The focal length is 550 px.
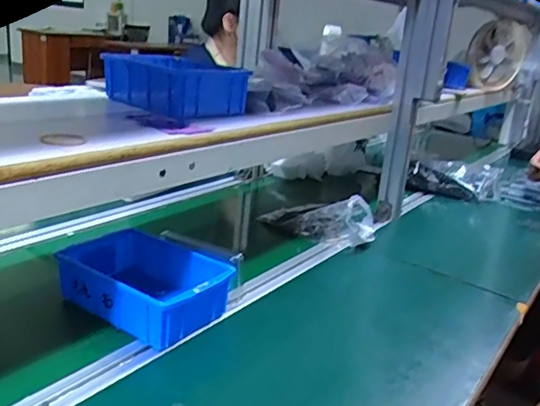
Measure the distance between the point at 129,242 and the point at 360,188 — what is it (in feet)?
2.238

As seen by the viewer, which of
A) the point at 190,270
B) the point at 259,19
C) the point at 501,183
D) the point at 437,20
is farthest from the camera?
the point at 501,183

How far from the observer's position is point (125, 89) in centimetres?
78.6

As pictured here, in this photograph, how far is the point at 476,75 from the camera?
178.9cm

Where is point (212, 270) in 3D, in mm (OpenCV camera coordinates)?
(-76, 89, 721)

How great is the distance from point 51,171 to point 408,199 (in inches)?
38.37

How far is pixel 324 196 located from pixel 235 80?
65.5 centimetres

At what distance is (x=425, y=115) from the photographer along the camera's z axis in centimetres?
162.1

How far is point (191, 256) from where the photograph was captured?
74.6 centimetres

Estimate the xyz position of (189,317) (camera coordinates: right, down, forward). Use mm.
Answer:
(-93, 132, 636)

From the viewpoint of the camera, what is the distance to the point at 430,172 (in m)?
1.339

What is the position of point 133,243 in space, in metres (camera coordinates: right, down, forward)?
(-0.191, 0.057, 0.770)

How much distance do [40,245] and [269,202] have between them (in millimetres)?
596

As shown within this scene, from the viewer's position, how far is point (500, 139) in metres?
2.296

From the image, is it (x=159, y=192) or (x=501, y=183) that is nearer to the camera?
(x=159, y=192)

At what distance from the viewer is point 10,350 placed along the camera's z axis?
0.661 meters

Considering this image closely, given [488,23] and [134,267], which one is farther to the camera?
[488,23]

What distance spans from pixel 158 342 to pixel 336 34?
96.2 cm

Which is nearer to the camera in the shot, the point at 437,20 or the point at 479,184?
the point at 437,20

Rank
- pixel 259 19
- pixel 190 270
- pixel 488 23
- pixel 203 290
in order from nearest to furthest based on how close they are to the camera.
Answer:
pixel 203 290, pixel 190 270, pixel 259 19, pixel 488 23

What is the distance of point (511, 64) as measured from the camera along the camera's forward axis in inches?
76.85

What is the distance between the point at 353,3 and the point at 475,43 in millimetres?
611

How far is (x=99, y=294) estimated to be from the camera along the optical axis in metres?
0.671
